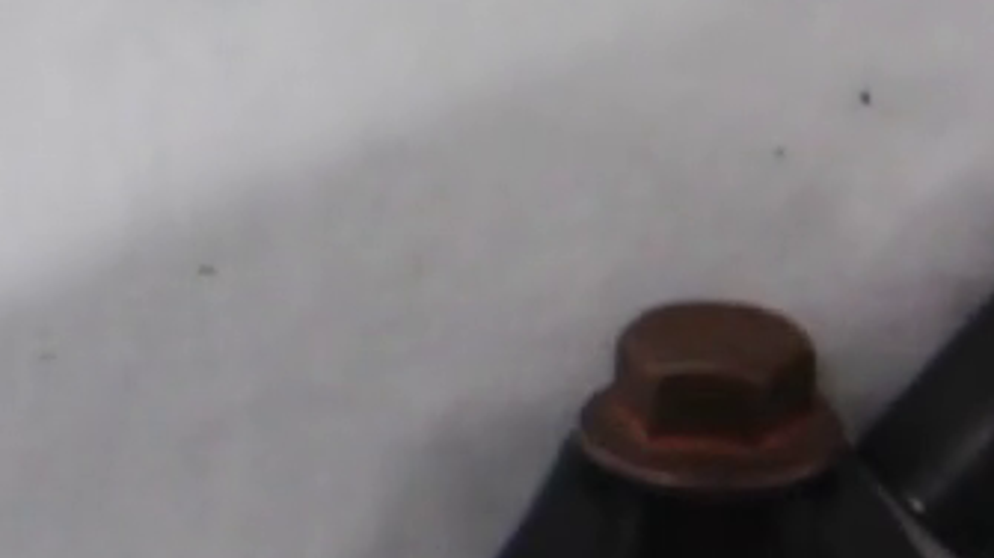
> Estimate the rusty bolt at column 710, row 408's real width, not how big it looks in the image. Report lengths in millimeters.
Around 17 mm
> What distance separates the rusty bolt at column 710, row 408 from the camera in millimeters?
Around 105 mm
